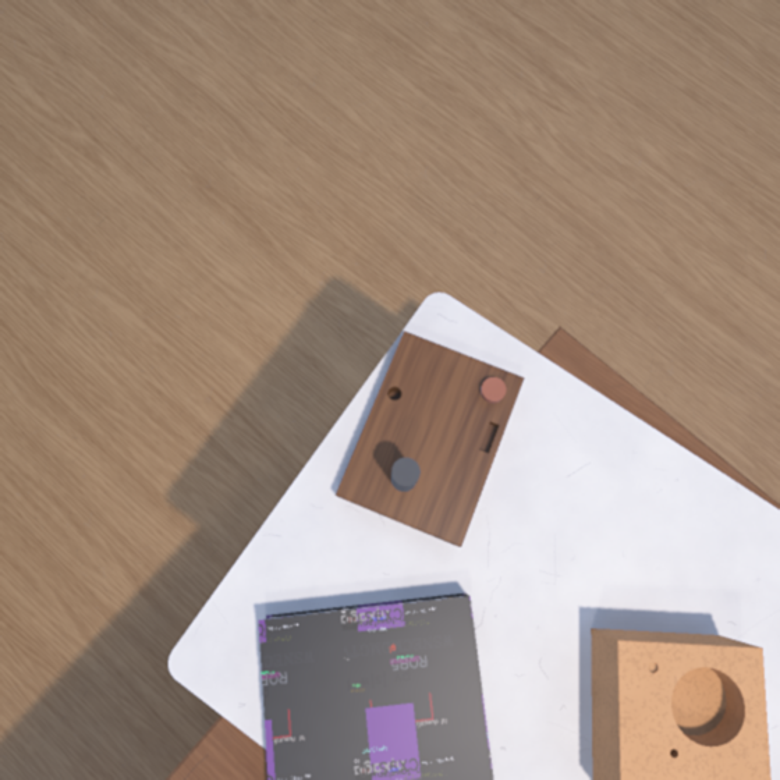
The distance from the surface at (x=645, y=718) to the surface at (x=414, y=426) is 225 mm.
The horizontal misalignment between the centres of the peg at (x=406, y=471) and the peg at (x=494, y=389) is 87 mm.
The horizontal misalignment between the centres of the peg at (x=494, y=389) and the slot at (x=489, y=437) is 33 mm.
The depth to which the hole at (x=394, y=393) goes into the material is 18 mm.
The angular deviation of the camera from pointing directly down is 12°.
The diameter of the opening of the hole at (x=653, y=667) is 6 mm.
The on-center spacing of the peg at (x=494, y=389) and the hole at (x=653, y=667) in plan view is 195 mm.
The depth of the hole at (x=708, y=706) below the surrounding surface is 23 mm.
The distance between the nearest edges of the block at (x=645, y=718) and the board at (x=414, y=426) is 104 mm.
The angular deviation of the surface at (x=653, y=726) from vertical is 90°.
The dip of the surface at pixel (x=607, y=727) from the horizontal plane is 90°.
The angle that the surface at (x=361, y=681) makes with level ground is 0°.
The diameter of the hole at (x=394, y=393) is 10 mm.
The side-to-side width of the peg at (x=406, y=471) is 17 mm.
